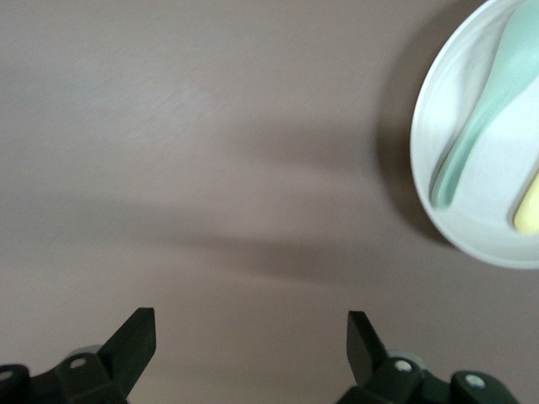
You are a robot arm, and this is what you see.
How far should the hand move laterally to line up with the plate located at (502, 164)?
18.6 centimeters right, more or less.

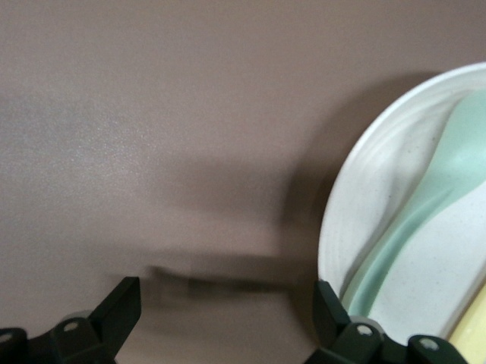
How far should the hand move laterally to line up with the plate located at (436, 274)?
12.3 centimeters right, more or less.

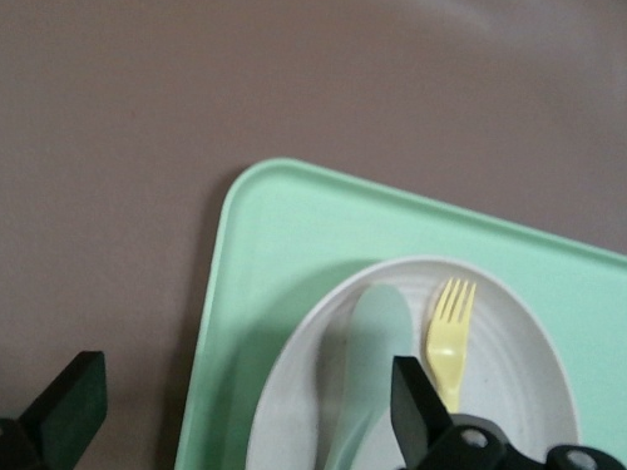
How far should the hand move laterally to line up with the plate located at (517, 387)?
14.5 centimeters right, more or less.

